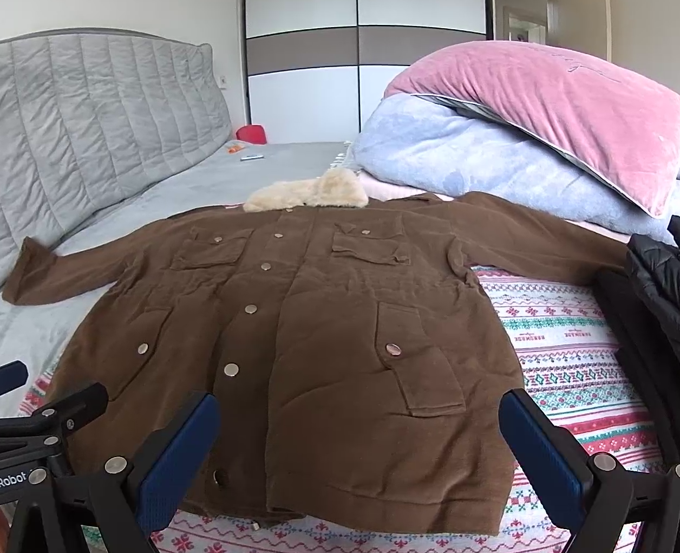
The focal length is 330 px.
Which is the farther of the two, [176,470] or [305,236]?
[305,236]

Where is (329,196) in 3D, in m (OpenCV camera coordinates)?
(-0.024, -0.171, 0.697)

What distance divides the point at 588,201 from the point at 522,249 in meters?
0.175

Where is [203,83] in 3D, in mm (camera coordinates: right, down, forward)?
(-705, -980, 1375)

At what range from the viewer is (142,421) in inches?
9.58

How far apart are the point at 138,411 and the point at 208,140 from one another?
4.796 feet

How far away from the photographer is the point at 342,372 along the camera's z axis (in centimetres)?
28.4

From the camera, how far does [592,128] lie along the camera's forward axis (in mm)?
425

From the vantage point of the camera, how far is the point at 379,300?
1.296ft

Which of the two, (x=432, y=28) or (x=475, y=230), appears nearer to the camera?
(x=475, y=230)

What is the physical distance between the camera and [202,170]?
3.928 ft

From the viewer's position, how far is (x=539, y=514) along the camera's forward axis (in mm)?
179

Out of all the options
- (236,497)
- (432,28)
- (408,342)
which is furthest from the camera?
(432,28)

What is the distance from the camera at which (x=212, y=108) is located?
4.794 ft

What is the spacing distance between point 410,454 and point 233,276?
0.352 m

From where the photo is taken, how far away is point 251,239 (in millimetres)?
565

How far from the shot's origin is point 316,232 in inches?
22.54

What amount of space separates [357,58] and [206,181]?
168.2 centimetres

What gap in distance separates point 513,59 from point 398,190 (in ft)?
1.343

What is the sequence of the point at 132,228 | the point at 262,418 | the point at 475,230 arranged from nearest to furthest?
the point at 262,418 < the point at 475,230 < the point at 132,228

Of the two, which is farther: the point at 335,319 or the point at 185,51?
the point at 185,51

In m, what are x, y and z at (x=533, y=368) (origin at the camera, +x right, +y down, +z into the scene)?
(0.216, 0.102, 0.316)

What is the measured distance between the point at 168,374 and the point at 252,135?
2175mm
